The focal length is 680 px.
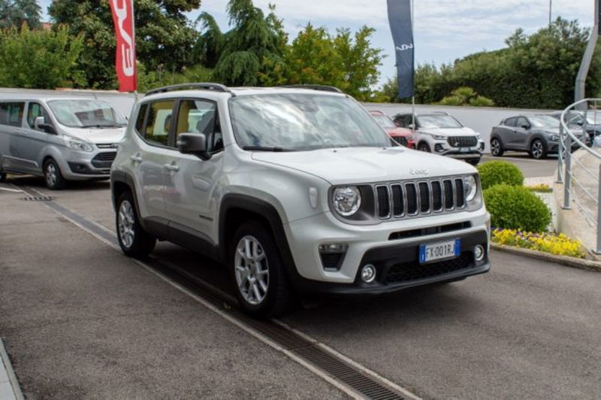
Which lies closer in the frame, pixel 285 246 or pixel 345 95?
pixel 285 246

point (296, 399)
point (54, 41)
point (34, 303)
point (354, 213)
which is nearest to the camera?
point (296, 399)

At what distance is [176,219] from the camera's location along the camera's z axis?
638 centimetres

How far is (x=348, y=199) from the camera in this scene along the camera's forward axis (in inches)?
188

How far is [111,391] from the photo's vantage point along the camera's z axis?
402cm

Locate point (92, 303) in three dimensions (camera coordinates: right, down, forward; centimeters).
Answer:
(-179, 89, 585)

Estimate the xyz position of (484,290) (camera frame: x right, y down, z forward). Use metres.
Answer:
(1.69, 0.83, 6.22)

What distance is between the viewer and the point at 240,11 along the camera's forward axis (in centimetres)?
3397

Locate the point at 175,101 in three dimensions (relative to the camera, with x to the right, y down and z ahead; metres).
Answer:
(-1.24, -0.97, 6.74)

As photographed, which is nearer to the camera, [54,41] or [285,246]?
[285,246]

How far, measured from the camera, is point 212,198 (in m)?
5.71

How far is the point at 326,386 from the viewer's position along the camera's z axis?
4094 millimetres

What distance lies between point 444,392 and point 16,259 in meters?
5.36

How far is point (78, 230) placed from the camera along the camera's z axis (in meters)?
9.49

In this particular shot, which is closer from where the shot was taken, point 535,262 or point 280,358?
point 280,358

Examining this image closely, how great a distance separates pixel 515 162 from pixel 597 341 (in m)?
18.2

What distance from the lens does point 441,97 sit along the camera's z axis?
151 ft

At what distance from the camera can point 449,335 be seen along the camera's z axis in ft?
16.3

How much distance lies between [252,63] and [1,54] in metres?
12.2

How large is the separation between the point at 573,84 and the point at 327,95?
36.8 m

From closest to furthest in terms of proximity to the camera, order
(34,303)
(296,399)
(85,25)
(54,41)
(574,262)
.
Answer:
(296,399)
(34,303)
(574,262)
(54,41)
(85,25)

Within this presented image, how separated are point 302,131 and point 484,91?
39788 millimetres

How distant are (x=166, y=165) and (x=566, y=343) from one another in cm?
382
